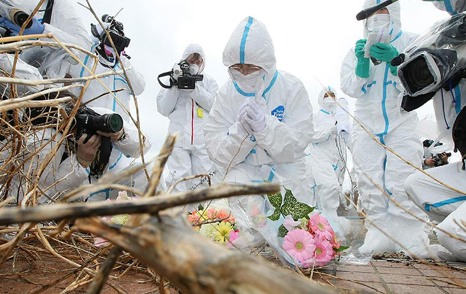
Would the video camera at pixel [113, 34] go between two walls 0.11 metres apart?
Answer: No
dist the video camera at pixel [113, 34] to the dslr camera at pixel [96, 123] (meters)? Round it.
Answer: 0.9
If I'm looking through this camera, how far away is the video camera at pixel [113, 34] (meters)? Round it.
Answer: 2.8
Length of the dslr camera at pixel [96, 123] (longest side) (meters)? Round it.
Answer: 0.2
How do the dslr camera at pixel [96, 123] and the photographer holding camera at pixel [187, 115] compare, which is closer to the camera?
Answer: dslr camera
